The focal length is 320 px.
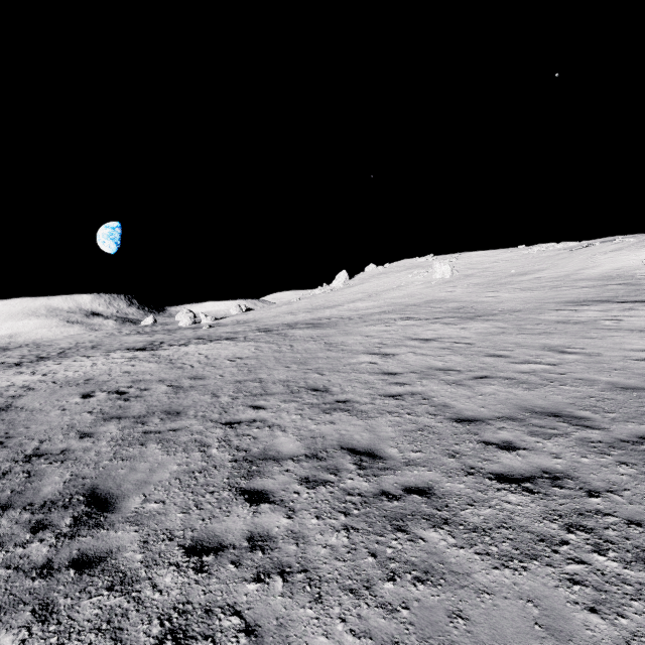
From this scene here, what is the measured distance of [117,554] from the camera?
12.3ft

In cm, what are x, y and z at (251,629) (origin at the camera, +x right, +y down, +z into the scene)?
(-60, 260, 273)

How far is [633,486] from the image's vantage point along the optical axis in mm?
4113

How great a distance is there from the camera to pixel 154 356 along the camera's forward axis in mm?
20516

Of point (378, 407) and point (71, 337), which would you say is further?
point (71, 337)

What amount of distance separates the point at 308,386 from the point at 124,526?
6.35m

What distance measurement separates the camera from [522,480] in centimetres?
446

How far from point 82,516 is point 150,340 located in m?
34.5

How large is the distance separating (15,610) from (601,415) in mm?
8975

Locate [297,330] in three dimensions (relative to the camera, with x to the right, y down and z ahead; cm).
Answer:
(-195, 60, 2547)

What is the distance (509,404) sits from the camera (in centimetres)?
720

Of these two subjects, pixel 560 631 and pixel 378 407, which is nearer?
pixel 560 631

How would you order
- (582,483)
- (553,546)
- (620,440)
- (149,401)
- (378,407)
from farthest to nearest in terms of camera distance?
(149,401) → (378,407) → (620,440) → (582,483) → (553,546)

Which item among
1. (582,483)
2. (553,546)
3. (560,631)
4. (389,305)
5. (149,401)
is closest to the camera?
(560,631)

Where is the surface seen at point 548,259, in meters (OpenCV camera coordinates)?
(26.11, -7.27, 37.22)

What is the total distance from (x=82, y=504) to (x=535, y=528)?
6.16m

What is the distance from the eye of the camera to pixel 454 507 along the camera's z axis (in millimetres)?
4047

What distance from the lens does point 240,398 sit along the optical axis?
31.7 ft

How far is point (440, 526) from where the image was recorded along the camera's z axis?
12.3 ft

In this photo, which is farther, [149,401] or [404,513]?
[149,401]

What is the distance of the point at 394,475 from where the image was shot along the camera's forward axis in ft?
16.1

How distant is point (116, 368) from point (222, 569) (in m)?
17.2

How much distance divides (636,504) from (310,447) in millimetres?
4524
